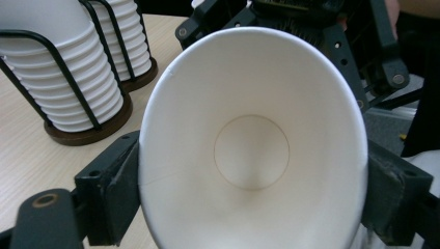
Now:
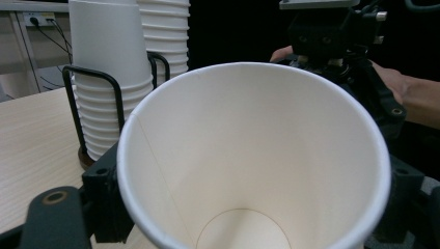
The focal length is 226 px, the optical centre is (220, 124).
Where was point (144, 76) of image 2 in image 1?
[83, 25]
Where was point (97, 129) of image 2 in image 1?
[50, 98]
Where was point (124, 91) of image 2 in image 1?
[61, 49]
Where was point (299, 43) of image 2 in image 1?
out of view
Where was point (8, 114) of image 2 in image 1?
out of view
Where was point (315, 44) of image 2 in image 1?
out of view
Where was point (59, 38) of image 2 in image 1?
out of view
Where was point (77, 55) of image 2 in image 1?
out of view
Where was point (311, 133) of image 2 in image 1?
[260, 53]
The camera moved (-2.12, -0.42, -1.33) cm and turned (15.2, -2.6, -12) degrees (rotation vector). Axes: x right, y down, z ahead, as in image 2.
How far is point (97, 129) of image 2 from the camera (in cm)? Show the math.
Same point in image 1: (50, 98)
Lens distortion: small
With the camera's turn undone = (50, 98) rotated by (-15.2, 2.6, 12) degrees = (70, 125)
Disparity in x = 70 - 97 = -27 px
Pixels from centre = 70 - 220 = -150 px
Depth = (focal length · move right - pixels from centre · move ahead) / disparity = (226 · (-2.12) - (-150) · (-1.33)) / (-27) = (-479.12 - 199.5) / (-27) = -678.62 / (-27) = 25.1 cm
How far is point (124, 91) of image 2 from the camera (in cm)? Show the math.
Same point in image 1: (61, 49)
Lens distortion: small
With the camera's turn undone = (61, 49) rotated by (-15.2, 2.6, 12) degrees = (97, 85)
Disparity in x = 97 - 124 = -27 px
Pixels from centre = 97 - 220 = -123 px
Depth = (focal length · move right - pixels from centre · move ahead) / disparity = (226 · (-2.12) - (-123) · (-1.33)) / (-27) = (-479.12 - 163.59) / (-27) = -642.71 / (-27) = 23.8 cm
